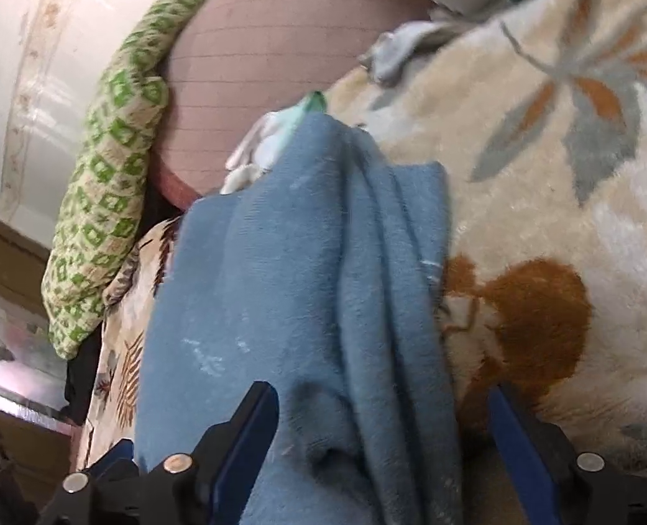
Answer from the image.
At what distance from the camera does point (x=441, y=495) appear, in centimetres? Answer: Close to 10.4 centimetres.
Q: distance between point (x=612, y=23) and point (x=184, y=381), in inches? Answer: Estimated: 13.4 inches.
